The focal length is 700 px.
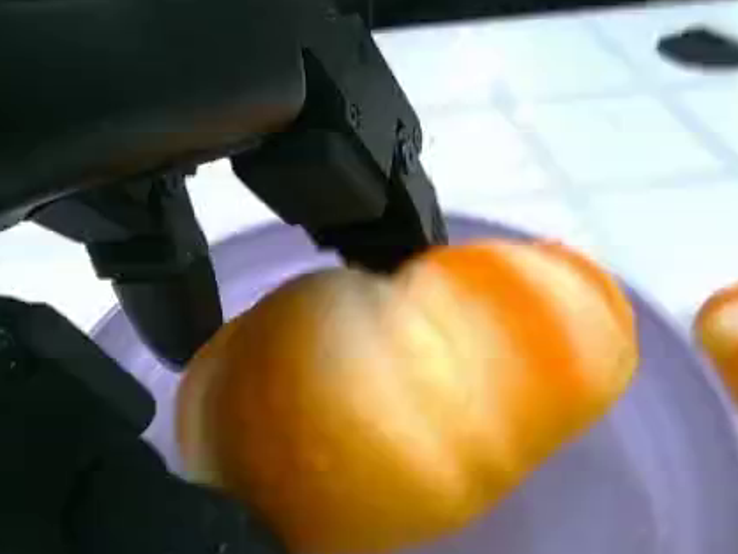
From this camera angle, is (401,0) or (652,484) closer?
(652,484)

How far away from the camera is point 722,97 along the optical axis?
0.412 metres

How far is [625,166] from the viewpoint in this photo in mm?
355

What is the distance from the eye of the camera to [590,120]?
1.285 ft

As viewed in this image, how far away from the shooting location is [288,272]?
0.270 meters

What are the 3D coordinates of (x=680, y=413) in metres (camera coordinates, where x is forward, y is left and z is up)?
(0.211, -0.092, -0.041)

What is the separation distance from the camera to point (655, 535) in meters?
0.189

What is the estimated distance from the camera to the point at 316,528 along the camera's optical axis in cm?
12.3

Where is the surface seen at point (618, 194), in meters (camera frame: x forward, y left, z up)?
(0.336, -0.116, 0.038)

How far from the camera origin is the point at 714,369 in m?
0.231

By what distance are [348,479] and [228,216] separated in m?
0.221

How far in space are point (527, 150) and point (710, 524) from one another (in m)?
0.226

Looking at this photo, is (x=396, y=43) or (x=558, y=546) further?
(x=396, y=43)

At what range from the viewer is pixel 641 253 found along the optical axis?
11.84 inches

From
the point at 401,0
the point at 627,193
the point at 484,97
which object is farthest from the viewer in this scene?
the point at 401,0

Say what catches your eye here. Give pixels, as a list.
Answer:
- roll [414,390]

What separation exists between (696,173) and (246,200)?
0.218m

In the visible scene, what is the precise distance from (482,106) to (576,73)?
7.6 centimetres
